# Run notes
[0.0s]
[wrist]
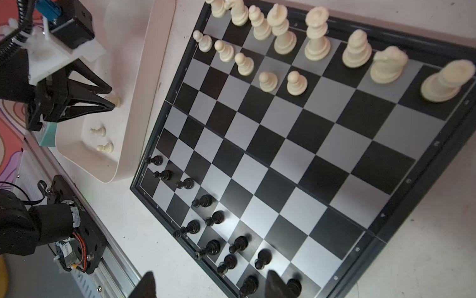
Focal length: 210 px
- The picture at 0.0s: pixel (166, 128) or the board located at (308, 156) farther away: pixel (166, 128)
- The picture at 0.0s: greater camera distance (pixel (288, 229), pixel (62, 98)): pixel (62, 98)
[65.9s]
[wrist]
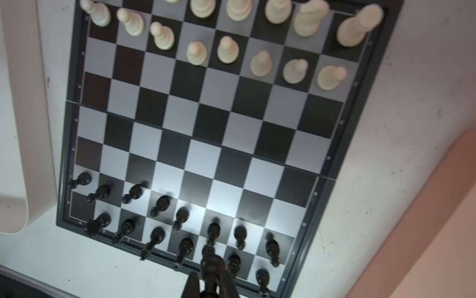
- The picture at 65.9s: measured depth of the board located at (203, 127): 18.2 centimetres
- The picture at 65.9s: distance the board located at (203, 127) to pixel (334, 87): 10.4 centimetres
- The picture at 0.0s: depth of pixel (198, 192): 23.0 centimetres
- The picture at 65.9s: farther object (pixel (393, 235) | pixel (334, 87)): pixel (393, 235)
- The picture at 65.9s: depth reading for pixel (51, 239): 22.4 centimetres
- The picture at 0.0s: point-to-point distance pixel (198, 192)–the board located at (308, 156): 11.8 centimetres
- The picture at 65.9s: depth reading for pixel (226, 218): 19.2 centimetres
